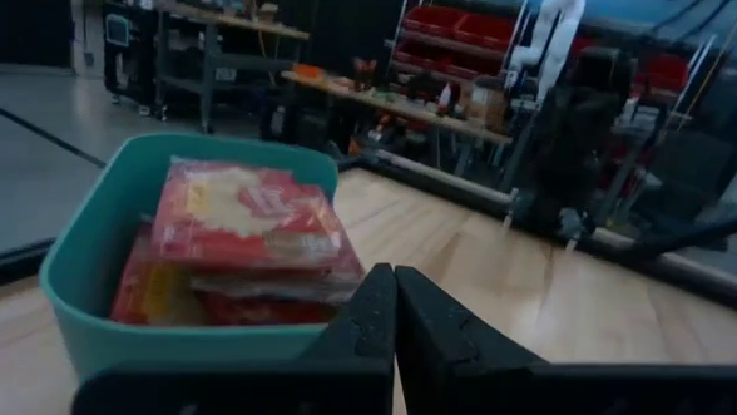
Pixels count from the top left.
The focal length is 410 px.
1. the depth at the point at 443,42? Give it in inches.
Somewhere near 138.5 inches.
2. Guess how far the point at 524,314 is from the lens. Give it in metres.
It's roughly 0.454 metres from the lens.
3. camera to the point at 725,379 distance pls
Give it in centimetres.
3.5 centimetres.
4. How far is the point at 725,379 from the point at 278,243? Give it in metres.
About 0.220 metres, straight-line.
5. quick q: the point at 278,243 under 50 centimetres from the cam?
yep
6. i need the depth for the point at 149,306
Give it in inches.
The camera is 8.4 inches from the point at 149,306.
